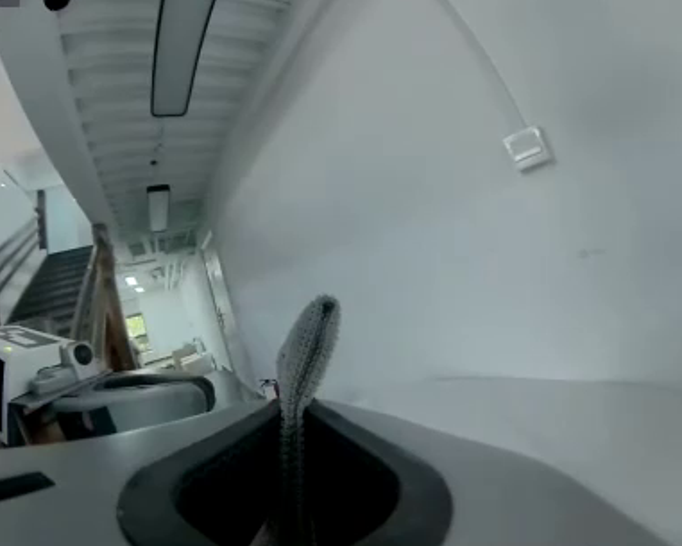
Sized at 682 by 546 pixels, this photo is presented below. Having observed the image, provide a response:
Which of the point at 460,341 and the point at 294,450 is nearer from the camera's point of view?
the point at 294,450

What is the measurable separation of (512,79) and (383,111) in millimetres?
434

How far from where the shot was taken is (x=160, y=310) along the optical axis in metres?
4.197

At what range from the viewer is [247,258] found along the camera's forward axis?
220.4 cm

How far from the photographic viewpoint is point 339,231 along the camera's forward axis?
3.966ft

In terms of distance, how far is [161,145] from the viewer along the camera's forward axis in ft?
5.828

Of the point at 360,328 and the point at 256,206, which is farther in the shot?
the point at 256,206

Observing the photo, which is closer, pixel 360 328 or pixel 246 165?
pixel 360 328

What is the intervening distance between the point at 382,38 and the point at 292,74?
0.603 m

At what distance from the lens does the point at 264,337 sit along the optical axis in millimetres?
2293

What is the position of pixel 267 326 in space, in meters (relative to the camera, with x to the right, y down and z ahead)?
(-0.605, 0.456, 2.173)

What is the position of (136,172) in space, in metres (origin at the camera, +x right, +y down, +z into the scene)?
(-1.860, -0.928, 1.954)

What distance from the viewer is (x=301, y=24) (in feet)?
3.289

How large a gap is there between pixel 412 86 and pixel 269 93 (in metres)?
1.011

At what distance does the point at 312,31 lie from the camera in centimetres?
96.8

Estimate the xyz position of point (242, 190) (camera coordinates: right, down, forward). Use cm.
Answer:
(-76.9, -65.5, 197.2)

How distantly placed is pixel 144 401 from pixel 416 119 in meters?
0.931

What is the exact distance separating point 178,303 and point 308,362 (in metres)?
5.271

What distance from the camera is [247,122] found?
1663 millimetres

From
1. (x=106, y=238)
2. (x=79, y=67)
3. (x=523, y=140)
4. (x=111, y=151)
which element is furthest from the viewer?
(x=106, y=238)

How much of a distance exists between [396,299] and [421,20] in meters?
0.957

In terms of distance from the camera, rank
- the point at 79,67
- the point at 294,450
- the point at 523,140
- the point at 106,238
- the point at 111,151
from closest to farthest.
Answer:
the point at 294,450 → the point at 523,140 → the point at 79,67 → the point at 111,151 → the point at 106,238

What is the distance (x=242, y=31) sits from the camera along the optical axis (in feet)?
3.596
